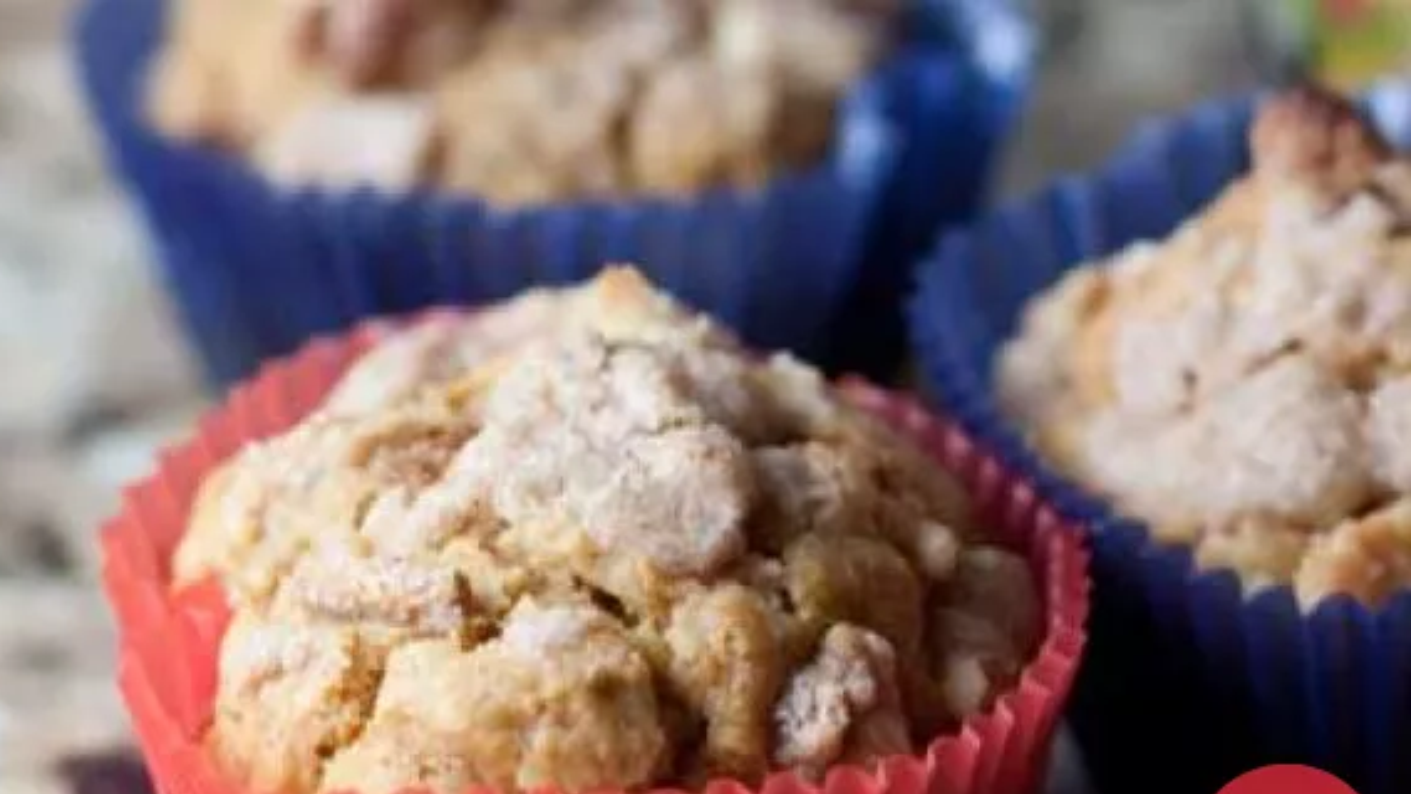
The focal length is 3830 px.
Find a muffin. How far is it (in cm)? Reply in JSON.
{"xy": [591, 569], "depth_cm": 26.9}
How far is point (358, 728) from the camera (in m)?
0.264
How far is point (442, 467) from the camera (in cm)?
28.0
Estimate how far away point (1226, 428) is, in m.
0.298
